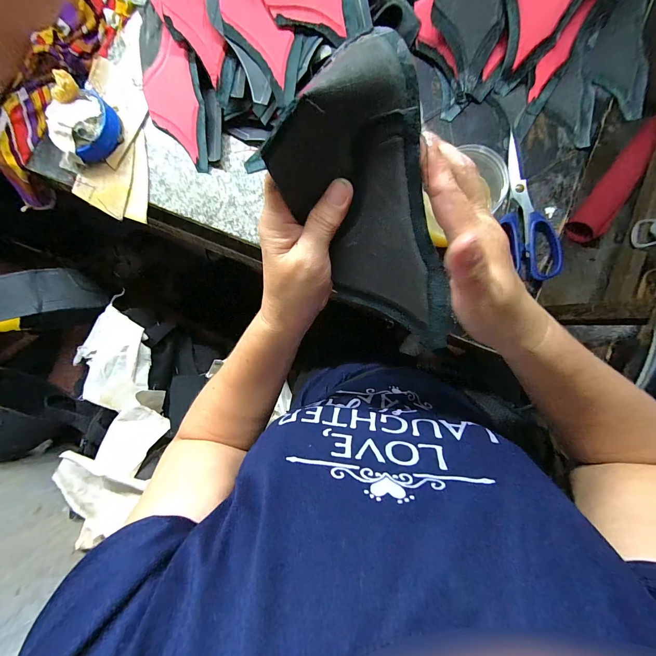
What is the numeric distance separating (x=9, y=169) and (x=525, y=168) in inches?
25.68

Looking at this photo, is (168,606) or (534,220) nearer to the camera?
(168,606)

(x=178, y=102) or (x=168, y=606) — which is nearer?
(x=168, y=606)

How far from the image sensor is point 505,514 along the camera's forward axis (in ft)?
0.604

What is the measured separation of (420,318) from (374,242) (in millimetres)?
67

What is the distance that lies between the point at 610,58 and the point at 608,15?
48mm

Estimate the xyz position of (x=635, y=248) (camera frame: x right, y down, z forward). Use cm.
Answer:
(88.3, -22.7, 83.5)

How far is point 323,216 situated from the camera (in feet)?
0.619

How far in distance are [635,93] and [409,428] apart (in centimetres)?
48.3

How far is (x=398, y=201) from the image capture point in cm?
19.0

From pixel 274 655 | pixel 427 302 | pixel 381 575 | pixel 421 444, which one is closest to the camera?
pixel 274 655

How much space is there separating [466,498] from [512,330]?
0.381ft

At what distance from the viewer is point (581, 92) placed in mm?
353

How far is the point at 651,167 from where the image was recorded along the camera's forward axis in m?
0.890

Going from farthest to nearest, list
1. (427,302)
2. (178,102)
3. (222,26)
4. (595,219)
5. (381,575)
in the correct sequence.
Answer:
(595,219), (178,102), (222,26), (427,302), (381,575)

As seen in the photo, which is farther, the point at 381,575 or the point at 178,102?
the point at 178,102

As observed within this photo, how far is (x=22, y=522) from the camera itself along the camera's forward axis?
1.418 feet

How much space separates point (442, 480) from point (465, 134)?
390mm

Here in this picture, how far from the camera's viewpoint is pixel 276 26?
0.956 ft

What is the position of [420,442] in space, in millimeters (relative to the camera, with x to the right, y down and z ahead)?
(77, 95, 243)

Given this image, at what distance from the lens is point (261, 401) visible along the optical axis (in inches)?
11.56

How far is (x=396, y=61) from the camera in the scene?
0.498 ft

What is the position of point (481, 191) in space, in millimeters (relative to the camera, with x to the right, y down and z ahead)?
(98, -88, 186)
